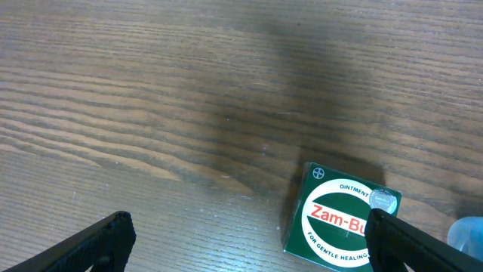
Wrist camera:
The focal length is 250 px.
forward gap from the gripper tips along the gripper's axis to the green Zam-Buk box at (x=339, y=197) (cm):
5.7
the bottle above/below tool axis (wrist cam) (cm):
down by 6.3
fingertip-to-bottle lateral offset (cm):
right by 15.5
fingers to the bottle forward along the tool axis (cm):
5.2
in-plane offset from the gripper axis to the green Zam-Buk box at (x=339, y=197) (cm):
right by 6.5 and down by 3.5
